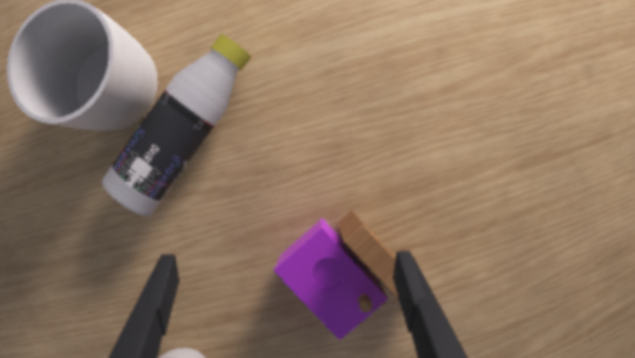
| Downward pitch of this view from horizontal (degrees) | 89 degrees |
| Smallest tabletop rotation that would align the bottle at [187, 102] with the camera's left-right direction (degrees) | 54 degrees |
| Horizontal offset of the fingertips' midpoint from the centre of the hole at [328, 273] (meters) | 0.04 metres |
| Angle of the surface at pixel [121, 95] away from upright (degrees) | 1 degree |
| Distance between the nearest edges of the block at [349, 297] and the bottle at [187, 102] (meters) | 0.10 metres |
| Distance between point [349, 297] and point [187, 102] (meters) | 0.18 metres |
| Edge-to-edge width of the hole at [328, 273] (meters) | 0.02 metres |
